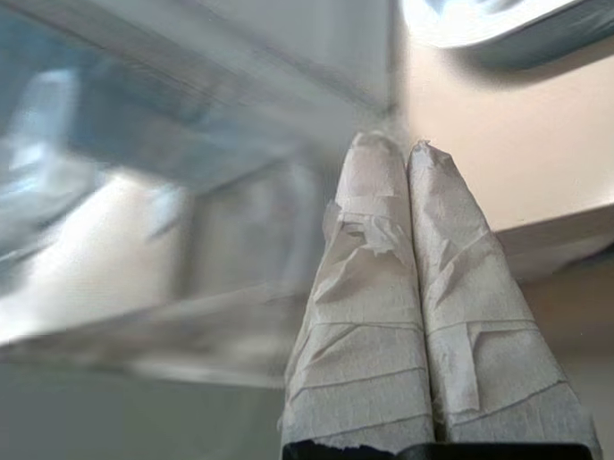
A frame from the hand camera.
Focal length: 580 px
Pixel <301, 77>: more than 80 centimetres from the lens or not?
No
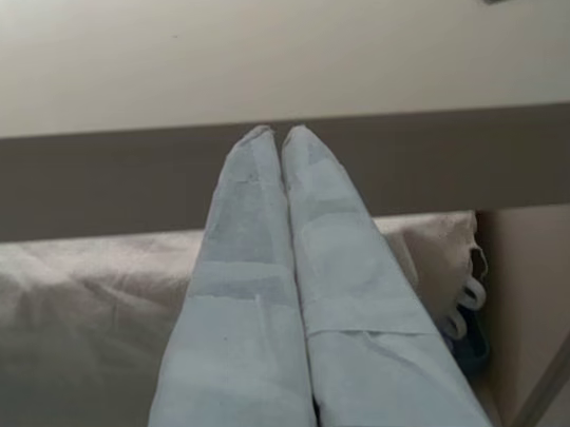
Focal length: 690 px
Pixel <444, 133>: more than 80 centimetres from the lens or not?
No
